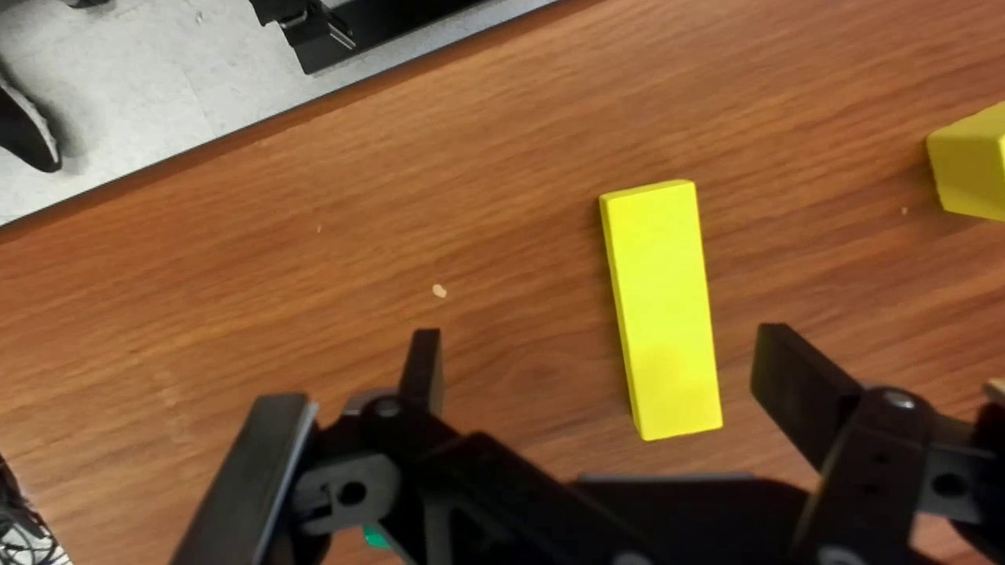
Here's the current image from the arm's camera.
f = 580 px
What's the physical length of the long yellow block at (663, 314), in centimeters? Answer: 9.3 cm or so.
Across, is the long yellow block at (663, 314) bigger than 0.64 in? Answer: Yes.
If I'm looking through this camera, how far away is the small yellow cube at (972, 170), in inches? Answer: About 7.2 in from the camera.
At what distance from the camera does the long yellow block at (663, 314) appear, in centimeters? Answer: It's 20.2 cm away.
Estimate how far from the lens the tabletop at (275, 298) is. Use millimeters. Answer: Approximately 217 mm.
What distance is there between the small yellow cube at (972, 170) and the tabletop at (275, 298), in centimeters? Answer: Roughly 24.0 cm in a straight line.
